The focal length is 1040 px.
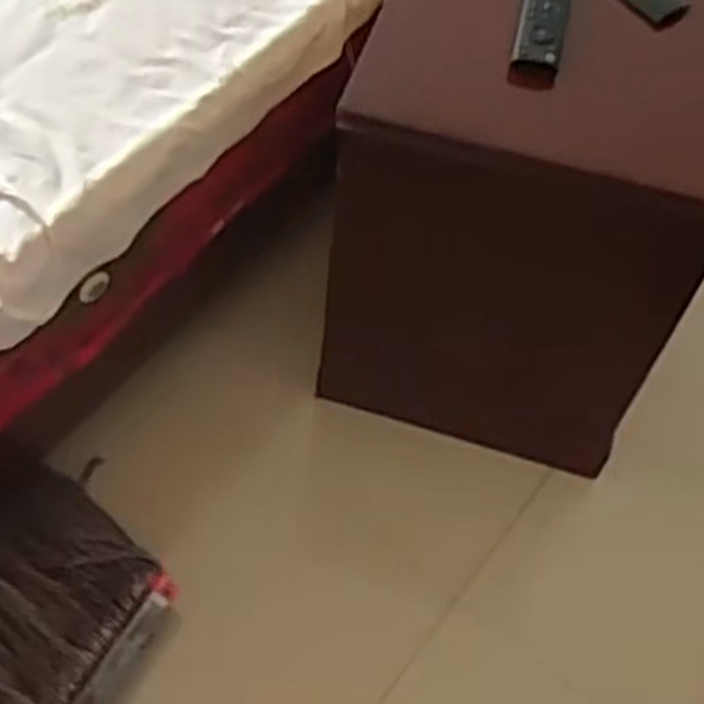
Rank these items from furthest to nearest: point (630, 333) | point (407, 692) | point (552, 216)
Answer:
1. point (407, 692)
2. point (630, 333)
3. point (552, 216)

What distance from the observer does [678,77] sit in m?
1.031

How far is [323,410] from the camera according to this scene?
1.399 metres

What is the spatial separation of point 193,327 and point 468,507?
1.403ft

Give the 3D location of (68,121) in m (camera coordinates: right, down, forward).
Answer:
(-0.275, -0.224, 0.992)

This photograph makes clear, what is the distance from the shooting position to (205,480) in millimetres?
1320

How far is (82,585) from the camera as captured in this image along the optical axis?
116.0 centimetres

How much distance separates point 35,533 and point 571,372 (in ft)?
2.142

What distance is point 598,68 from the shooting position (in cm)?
102.0

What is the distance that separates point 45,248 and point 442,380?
20.78 inches

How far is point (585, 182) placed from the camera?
2.945 feet

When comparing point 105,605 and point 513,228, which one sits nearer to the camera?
point 513,228

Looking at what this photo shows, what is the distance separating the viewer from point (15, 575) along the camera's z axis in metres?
1.169

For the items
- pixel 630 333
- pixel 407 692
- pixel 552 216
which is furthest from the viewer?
pixel 407 692

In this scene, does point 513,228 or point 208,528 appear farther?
point 208,528

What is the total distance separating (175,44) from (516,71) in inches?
14.04

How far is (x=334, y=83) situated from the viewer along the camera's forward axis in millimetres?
1140

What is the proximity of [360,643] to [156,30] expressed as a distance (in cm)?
73.7

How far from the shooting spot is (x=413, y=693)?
4.031 feet

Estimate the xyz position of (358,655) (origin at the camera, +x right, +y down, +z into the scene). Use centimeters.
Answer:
(0.7, 35.6, 124.1)

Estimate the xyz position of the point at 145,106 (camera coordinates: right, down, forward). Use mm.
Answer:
(-203, -242, 1008)

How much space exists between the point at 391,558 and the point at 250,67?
631 mm
